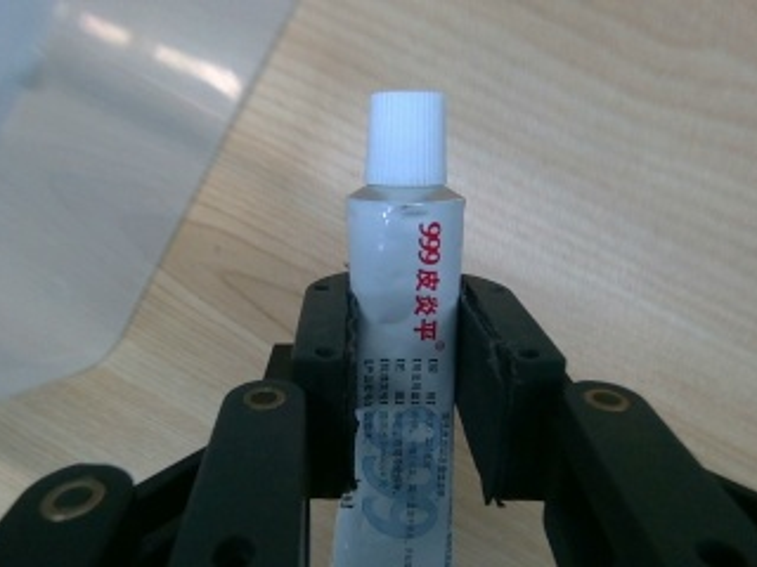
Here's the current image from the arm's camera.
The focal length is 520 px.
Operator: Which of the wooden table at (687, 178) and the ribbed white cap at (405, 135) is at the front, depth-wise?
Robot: ribbed white cap
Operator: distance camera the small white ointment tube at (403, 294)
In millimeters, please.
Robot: 90
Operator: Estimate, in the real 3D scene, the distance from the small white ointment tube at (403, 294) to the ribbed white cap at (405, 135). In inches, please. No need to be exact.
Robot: 1
